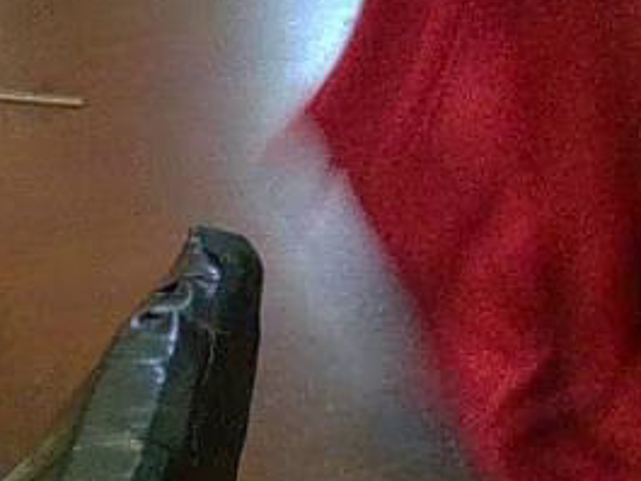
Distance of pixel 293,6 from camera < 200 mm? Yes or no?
no
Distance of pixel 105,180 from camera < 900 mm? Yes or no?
yes
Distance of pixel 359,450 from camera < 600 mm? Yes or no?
yes
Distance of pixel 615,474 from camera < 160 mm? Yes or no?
no
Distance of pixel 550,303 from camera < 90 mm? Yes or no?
no
